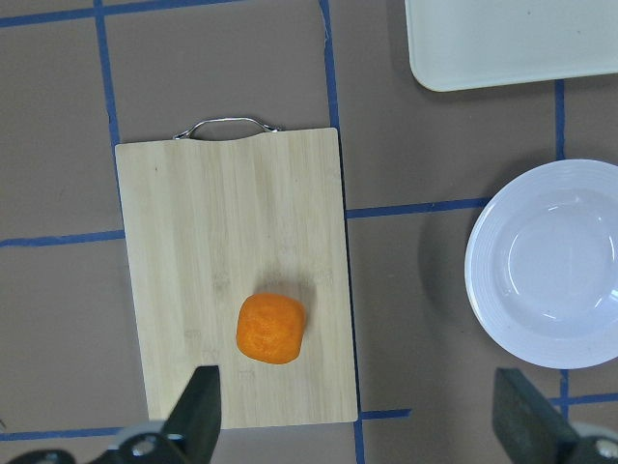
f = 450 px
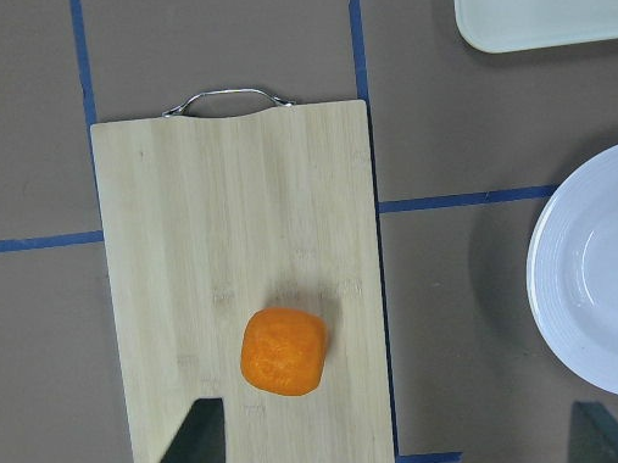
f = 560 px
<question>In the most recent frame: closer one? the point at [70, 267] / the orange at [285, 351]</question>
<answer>The orange at [285, 351]</answer>
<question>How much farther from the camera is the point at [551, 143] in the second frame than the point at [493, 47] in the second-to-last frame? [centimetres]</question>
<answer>6.5 centimeters</answer>
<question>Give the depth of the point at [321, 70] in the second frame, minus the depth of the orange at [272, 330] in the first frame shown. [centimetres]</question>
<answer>8.4 centimeters</answer>
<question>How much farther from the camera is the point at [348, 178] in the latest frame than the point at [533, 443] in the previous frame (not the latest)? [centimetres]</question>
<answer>38.2 centimeters</answer>
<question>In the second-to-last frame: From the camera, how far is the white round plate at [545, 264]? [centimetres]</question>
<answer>43.7 centimeters</answer>
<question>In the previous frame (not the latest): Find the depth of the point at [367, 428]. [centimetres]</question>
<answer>49.6 centimeters</answer>
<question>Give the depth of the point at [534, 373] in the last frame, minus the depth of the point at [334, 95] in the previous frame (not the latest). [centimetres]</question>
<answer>7.7 centimeters</answer>
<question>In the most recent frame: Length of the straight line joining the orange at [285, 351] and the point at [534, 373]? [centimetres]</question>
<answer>23.7 centimeters</answer>
